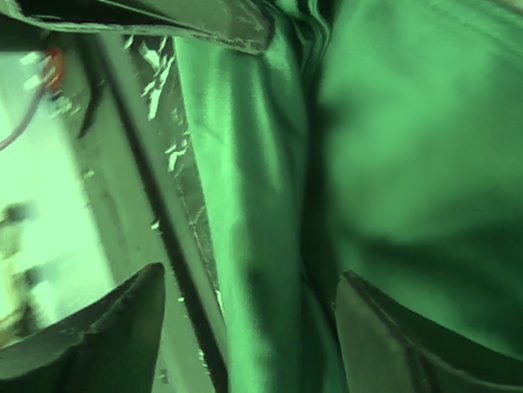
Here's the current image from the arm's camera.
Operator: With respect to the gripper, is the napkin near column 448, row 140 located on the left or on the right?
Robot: right
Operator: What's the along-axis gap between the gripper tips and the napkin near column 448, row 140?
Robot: 0.013 m
